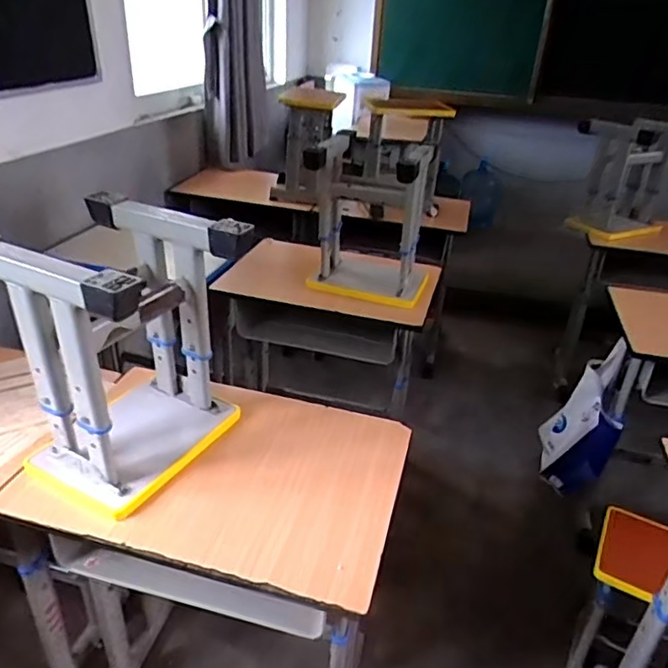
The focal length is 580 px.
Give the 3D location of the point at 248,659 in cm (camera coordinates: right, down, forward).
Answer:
(-21.1, 80.2, 142.8)

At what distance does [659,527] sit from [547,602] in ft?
1.598

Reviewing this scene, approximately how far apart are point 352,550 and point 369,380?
116.9cm

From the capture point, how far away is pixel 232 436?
3.618ft

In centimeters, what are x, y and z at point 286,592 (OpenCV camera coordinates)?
(-7.0, 37.9, 84.9)

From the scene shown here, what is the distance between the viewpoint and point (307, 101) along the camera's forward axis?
2.500 meters

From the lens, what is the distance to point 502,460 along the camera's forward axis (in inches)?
83.27

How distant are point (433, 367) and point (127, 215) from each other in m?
1.822

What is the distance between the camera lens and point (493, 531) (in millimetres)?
1847

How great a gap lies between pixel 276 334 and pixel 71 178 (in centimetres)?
91.3

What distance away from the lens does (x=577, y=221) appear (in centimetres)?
234.0

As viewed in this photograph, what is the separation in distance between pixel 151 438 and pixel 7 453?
256 mm

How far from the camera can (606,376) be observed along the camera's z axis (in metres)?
1.711

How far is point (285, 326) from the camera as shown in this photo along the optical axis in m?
1.775

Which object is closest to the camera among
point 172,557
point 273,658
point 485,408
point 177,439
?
point 172,557

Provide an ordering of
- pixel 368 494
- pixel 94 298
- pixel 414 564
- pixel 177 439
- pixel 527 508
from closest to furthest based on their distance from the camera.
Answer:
pixel 94 298, pixel 368 494, pixel 177 439, pixel 414 564, pixel 527 508

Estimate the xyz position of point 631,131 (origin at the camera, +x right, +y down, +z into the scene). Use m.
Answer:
(1.115, -0.758, 2.171)

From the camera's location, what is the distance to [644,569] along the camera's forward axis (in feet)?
4.087

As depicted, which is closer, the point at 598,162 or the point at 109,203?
the point at 109,203

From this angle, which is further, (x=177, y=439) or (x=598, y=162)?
(x=598, y=162)

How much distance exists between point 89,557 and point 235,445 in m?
0.322

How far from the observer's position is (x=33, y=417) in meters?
1.140

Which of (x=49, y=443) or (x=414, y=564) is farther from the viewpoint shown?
(x=414, y=564)
